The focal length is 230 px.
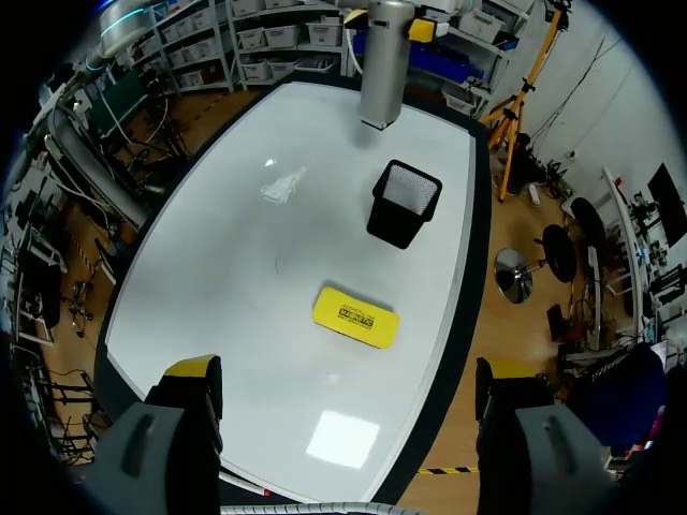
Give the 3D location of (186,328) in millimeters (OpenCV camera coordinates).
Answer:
(-259, 105, 281)

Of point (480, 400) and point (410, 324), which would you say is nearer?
point (480, 400)

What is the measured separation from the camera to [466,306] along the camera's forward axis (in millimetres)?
326

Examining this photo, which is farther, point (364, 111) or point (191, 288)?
point (191, 288)

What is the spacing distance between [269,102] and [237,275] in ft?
1.61

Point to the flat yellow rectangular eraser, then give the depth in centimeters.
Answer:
[355,317], 28.1 centimeters

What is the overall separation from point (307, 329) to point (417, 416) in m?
0.20

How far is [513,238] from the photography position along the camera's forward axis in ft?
4.29

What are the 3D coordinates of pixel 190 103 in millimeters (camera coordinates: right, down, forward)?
(-1957, -1968, 1738)

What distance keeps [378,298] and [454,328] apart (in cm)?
13.2

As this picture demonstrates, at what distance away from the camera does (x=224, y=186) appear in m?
0.37

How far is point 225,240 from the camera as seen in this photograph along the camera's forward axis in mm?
335

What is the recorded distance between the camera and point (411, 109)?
494 mm

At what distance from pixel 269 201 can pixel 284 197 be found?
0.03 m

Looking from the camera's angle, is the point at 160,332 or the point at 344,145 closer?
the point at 160,332

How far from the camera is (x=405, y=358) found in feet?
0.95

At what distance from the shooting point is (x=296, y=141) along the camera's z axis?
0.42m

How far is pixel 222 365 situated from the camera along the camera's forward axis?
269 mm
